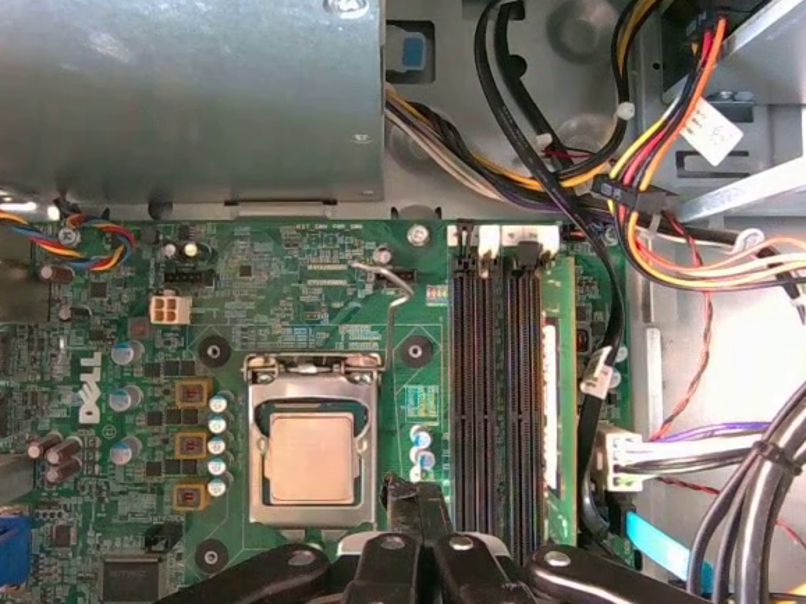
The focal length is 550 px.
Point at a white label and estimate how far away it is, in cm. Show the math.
Position in the image: (710, 134)
Opposite edges: (695, 149), (723, 116)
Size in pixels = √((723 - 695)² + (149 - 116)²) = 43 px
Real size ≈ 1.3 cm
Depth = focal length · real size / size in pixels = 550 · 1.3 / 43 = 16.6 cm
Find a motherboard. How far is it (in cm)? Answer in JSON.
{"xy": [212, 402], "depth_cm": 19.6}
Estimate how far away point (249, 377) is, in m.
0.199
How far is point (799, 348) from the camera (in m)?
0.220
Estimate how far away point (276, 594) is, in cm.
9.3
